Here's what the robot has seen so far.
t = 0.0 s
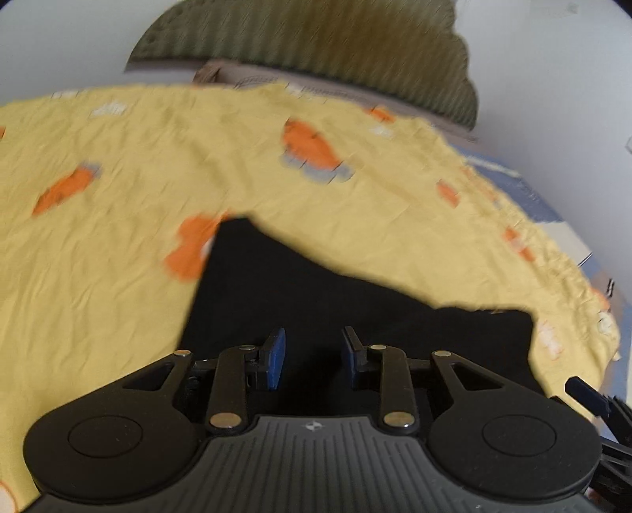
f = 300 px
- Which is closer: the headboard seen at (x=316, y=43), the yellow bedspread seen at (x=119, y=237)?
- the yellow bedspread
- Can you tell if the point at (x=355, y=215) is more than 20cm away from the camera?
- yes
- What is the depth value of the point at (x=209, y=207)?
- approx. 27.2cm
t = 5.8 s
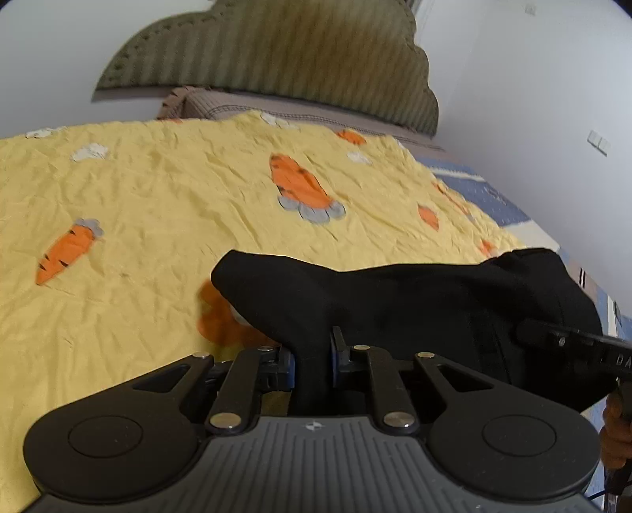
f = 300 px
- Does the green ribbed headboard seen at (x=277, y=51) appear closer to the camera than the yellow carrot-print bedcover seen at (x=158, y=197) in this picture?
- no
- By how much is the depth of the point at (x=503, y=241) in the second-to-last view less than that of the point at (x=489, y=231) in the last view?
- 24.2cm
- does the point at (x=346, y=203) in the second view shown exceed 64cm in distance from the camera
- no
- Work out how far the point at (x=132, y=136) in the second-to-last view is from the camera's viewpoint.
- approx. 32.0cm
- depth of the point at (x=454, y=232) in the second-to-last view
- approx. 39.9cm
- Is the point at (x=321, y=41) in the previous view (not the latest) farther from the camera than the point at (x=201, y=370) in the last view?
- yes
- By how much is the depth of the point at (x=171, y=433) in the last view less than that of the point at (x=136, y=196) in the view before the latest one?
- 20.0cm
